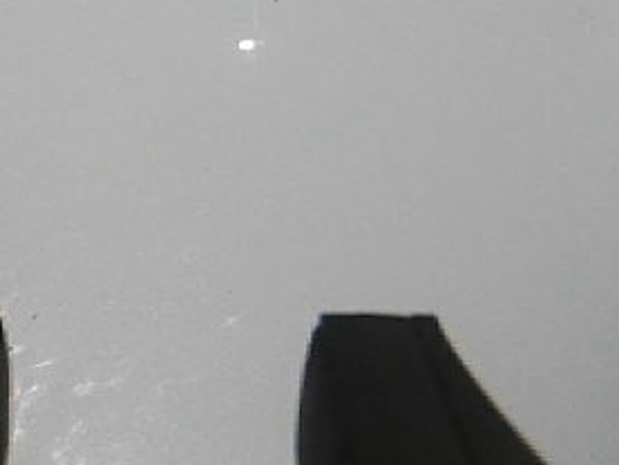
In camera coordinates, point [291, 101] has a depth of 56 centimetres.
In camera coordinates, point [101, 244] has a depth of 49 centimetres.
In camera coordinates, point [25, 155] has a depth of 53 centimetres.
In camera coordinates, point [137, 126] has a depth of 55 centimetres.
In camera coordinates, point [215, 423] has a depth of 42 centimetres.
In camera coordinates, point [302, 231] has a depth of 50 centimetres.
